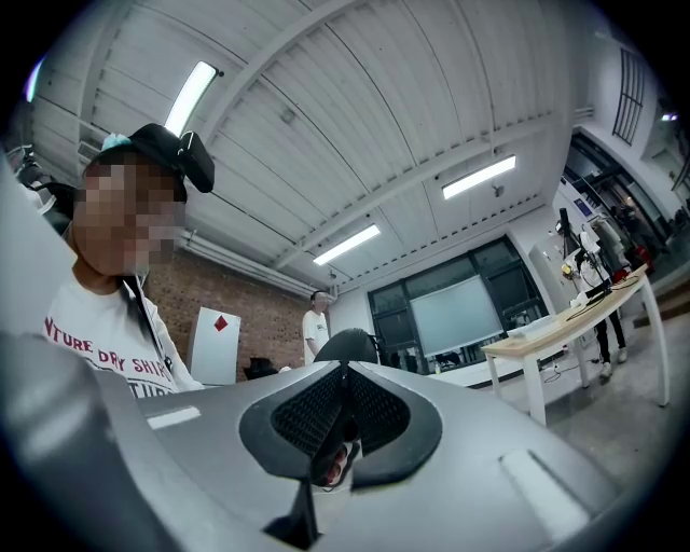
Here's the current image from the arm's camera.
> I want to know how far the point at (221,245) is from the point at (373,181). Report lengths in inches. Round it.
112 inches
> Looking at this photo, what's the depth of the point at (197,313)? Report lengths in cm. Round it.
207 centimeters
